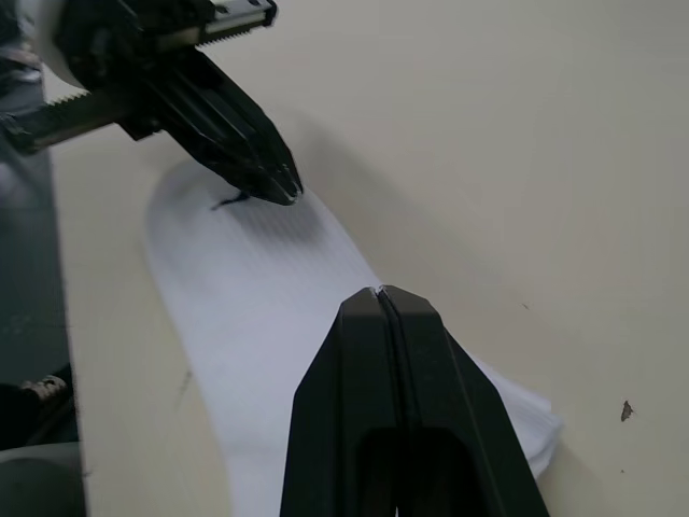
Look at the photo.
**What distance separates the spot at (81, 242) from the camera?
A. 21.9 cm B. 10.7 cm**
A. 21.9 cm

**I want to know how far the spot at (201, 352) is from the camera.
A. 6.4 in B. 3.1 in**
A. 6.4 in

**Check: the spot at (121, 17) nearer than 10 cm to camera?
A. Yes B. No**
B. No

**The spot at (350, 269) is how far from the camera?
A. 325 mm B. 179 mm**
B. 179 mm

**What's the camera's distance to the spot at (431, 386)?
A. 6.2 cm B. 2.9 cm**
A. 6.2 cm

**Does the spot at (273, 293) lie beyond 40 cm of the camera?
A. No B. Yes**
A. No

